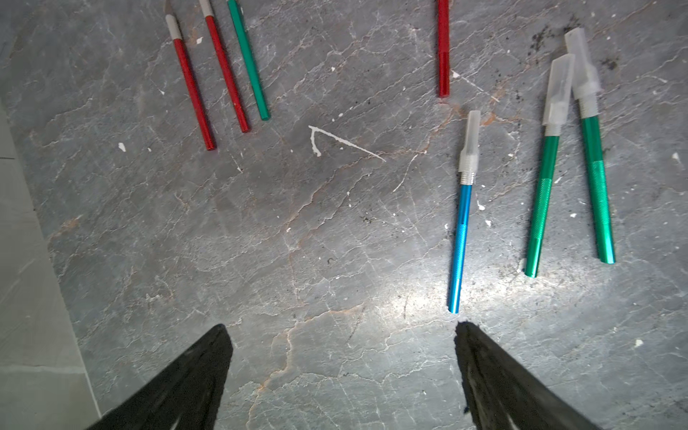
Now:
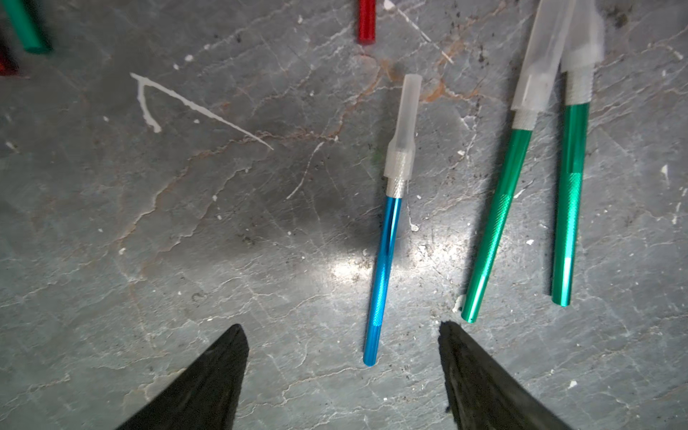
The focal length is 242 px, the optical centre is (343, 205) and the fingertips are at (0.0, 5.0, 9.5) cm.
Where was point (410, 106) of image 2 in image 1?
[474, 128]
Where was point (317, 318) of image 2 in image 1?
[412, 277]
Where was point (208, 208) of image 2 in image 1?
[343, 200]
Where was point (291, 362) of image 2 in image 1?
[393, 313]
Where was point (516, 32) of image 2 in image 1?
[539, 80]
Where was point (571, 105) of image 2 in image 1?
[585, 118]
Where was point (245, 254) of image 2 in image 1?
[364, 230]
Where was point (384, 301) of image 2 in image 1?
[463, 261]
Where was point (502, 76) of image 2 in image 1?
[533, 105]
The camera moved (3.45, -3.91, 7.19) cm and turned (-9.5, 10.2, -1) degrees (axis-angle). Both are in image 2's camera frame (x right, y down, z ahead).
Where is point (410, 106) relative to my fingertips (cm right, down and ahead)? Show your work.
Same point in image 1: (474, 128)
Lens distortion: small
With the camera's turn undone = (474, 128) rotated by (9.5, -10.2, 1) degrees = (431, 91)
Disparity in x = 431 - 410 = 21 px
Pixels from centre = 431 - 343 = 88 px
Depth = (focal length * move right - pixels from centre * move ahead) / disparity = (242 * 3.45 - 88 * 7.19) / 21 = (834.9 - 632.72) / 21 = 202.18 / 21 = 9.6 cm
Right of the camera ~ 2.7 cm
Down from the camera ~ -3.7 cm
Offset = (right, down, depth) - fingertips = (2.7, -3.7, 9.6) - (0.0, 5.0, 9.5) = (2.7, -8.7, 0.1) cm
Between the fingers? no
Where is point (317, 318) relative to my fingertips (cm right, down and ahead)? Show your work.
Same point in image 1: (412, 277)
Lens distortion: small
With the camera's turn undone = (412, 277) rotated by (9.5, -10.2, 1) degrees = (365, 234)
Disparity in y = 234 - 318 = -84 px
Pixels from centre = 234 - 205 = 29 px
Depth = (focal length * move down - pixels from centre * move ahead) / disparity = (242 * (-3.91) - 29 * 7.19) / (-84) = (-946.22 - 208.51) / (-84) = -1154.73 / (-84) = 13.7 cm
Right of the camera ~ -1.5 cm
Down from the camera ~ 6.0 cm
Offset = (right, down, depth) - fingertips = (-1.5, 6.0, 13.7) - (0.0, 5.0, 9.5) = (-1.5, 1.0, 4.2) cm
Between the fingers? no
